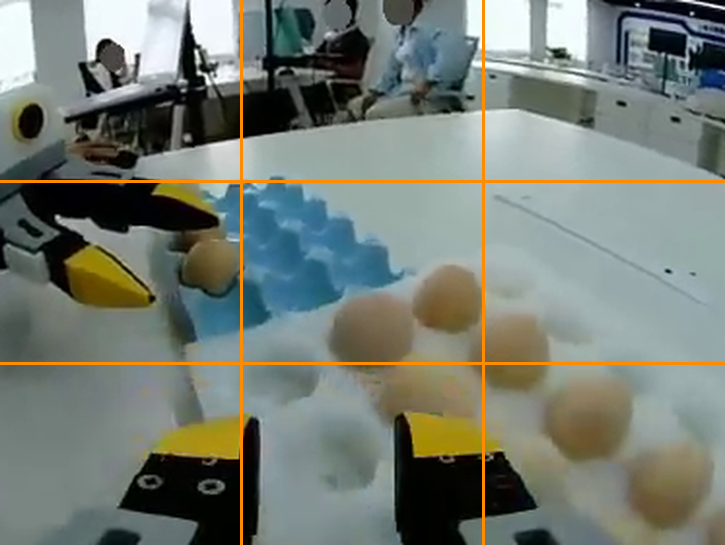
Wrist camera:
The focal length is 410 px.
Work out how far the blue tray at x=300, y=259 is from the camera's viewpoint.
28.9 cm
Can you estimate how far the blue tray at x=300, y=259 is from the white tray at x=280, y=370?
11.1 cm
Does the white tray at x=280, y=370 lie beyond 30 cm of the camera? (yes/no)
no
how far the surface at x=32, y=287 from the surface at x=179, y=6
67.1 cm
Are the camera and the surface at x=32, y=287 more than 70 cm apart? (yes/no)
no
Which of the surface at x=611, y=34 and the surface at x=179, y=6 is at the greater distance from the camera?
the surface at x=611, y=34
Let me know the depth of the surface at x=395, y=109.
199.8 cm
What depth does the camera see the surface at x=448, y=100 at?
205.3 cm
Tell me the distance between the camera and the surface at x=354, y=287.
25.3 cm
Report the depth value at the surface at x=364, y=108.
211.9 cm
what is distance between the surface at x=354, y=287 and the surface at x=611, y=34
839.5 cm
